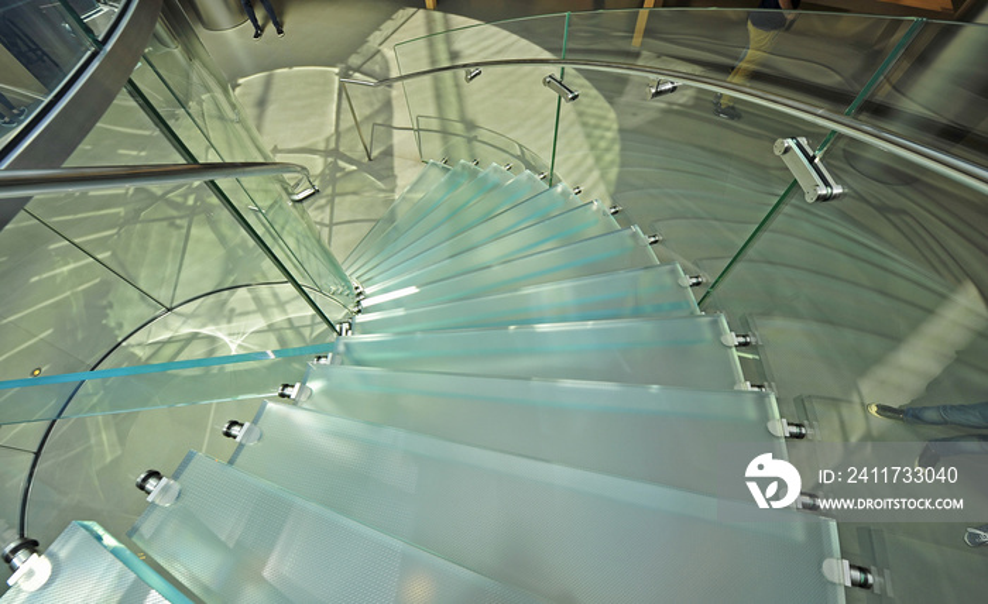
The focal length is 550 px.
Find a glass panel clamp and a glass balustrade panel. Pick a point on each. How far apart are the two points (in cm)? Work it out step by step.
Glass panel clamp: at (808, 170), depth ≈ 139.0 cm
Glass balustrade panel: at (745, 50), depth ≈ 209.2 cm
Gap in the image plane ≈ 65.2 cm
Depth gap = 209.2 - 139.0 = 70.2 cm
Distance = sqrt(gap in the image plane^2 + depth gap^2) = sqrt(65.2^2 + 70.2^2) = 95.8 cm
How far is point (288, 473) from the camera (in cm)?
147.2
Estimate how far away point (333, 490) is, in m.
1.418
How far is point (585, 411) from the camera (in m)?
1.609
